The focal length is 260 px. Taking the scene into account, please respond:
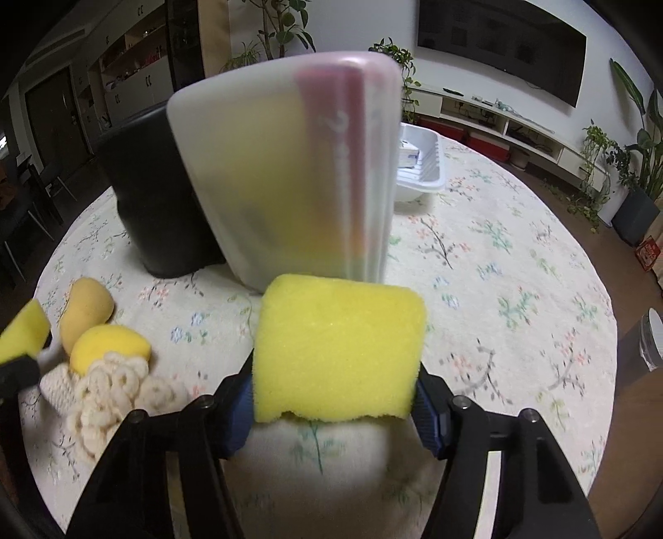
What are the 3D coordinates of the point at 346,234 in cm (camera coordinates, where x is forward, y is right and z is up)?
(10.2, 0.6, 2.2)

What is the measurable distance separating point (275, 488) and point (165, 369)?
8.7 centimetres

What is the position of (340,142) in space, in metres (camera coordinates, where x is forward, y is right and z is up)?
(0.073, 0.003, 0.047)

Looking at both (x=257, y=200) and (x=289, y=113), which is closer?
(x=289, y=113)

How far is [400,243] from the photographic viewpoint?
17.6 cm

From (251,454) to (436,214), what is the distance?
21.6 centimetres

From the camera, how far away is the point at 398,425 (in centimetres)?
10.3

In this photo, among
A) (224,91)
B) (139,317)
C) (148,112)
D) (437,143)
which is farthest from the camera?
(437,143)

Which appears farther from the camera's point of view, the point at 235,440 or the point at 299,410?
the point at 299,410

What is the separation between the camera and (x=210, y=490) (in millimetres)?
41

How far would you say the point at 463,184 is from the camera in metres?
0.239

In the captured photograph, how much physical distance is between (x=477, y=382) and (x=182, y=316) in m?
0.175

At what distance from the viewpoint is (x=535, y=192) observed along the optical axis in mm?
1177

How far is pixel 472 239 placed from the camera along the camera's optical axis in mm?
182

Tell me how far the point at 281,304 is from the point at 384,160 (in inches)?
2.67

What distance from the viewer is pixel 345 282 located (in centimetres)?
10.7

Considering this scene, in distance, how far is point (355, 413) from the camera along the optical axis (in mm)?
91
